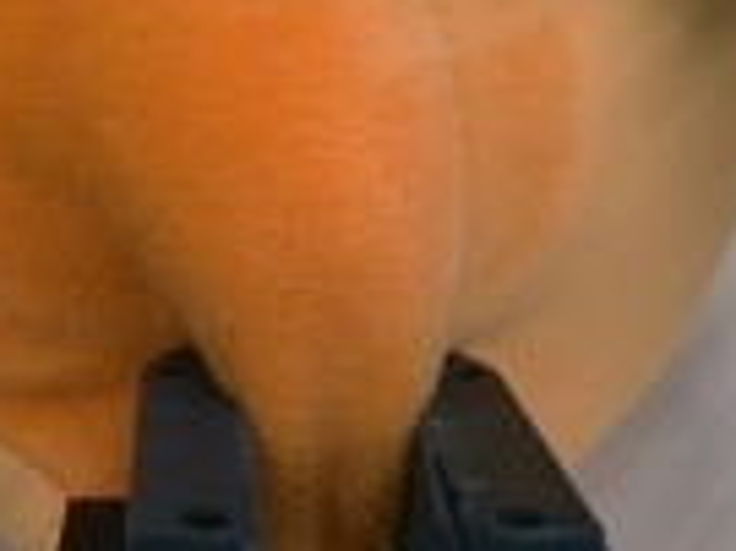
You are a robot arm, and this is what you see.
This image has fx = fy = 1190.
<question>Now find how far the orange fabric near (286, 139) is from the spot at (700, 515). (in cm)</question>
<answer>11.0</answer>
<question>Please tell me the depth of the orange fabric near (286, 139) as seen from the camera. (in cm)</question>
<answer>8.2</answer>
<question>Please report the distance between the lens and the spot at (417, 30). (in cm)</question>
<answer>9.4</answer>
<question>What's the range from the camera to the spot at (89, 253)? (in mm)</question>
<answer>92</answer>
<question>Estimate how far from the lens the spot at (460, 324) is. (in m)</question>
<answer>0.102</answer>
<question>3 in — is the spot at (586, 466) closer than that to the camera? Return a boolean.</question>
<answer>false</answer>
